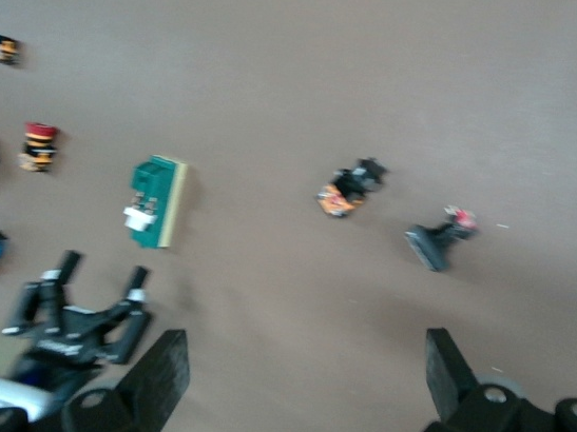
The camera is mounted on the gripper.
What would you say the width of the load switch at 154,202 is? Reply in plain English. My estimate is 5.7 centimetres.
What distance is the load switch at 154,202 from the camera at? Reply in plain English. 53.0 centimetres, roughly.
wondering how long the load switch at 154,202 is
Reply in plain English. It measures roughly 12.4 centimetres.
